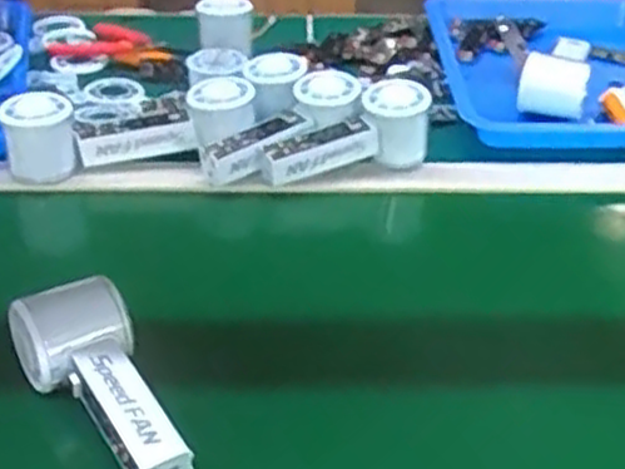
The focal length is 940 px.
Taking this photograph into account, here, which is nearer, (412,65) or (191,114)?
(191,114)

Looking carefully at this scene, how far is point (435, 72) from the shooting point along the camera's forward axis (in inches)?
37.49

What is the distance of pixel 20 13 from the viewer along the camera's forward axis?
1054 millimetres

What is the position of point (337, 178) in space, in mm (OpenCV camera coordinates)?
(21, -47, 794)

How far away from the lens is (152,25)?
101.3cm

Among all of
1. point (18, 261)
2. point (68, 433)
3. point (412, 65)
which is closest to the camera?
point (68, 433)

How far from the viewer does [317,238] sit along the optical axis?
2.770ft

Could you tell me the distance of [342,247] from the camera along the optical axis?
85.4cm

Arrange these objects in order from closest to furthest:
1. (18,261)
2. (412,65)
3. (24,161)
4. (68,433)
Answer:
(68,433) < (24,161) < (18,261) < (412,65)

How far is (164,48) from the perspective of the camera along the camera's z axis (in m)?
0.950

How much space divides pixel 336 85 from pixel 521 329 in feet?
0.841

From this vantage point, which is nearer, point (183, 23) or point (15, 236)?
point (15, 236)

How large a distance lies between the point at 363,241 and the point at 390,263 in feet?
0.134

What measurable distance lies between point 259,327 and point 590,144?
0.379m

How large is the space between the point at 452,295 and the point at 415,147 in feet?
0.546

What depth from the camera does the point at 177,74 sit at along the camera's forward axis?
3.012 feet

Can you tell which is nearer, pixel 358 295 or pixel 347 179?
pixel 347 179

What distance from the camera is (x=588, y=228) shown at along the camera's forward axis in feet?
2.735

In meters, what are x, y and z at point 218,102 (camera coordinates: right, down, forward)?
(-0.079, -0.112, 0.795)

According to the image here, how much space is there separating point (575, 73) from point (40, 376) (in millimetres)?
563

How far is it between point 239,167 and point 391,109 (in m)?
0.135

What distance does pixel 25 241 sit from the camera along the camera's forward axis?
2.732ft

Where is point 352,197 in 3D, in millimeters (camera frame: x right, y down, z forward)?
(35, -32, 808)
